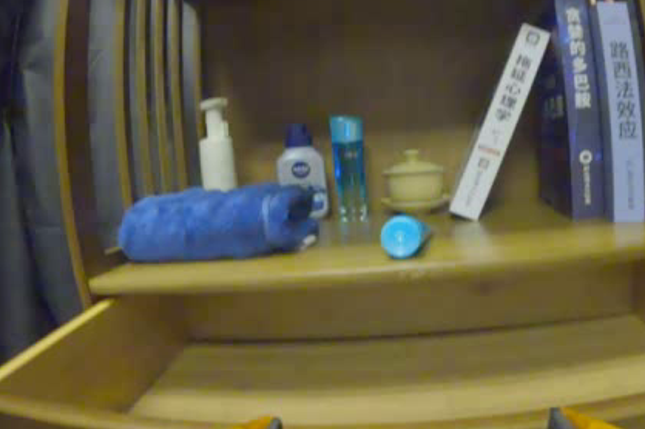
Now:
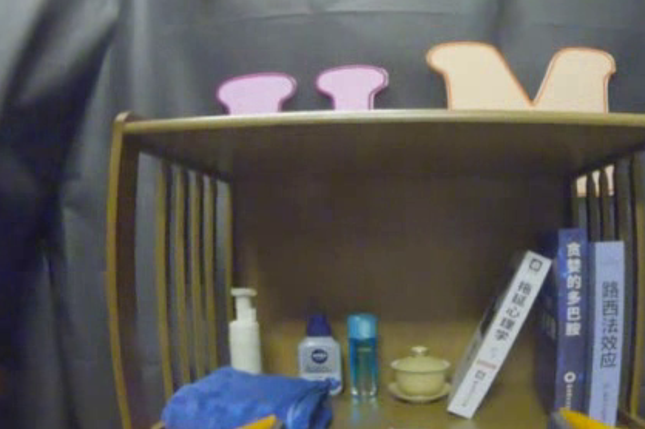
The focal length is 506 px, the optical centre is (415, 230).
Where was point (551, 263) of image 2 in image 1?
[550, 34]
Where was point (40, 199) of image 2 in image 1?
[0, 64]
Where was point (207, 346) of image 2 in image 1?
[175, 170]
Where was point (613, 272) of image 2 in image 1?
[620, 31]
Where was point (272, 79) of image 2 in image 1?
out of view
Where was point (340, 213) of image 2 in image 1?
[315, 30]
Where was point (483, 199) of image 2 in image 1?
[467, 9]
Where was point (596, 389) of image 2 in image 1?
[618, 169]
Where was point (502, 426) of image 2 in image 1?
[512, 225]
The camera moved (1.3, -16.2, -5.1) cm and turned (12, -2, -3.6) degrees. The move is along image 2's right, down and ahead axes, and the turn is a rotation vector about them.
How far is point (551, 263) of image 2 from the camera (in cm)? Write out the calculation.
Match in image 1: (550, 34)
Lens distortion: too large to triangulate
Estimated depth ≈ 59.7 cm
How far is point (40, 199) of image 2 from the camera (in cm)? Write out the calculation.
Match in image 1: (0, 64)
Lens distortion: too large to triangulate
Estimated depth ≈ 70.6 cm
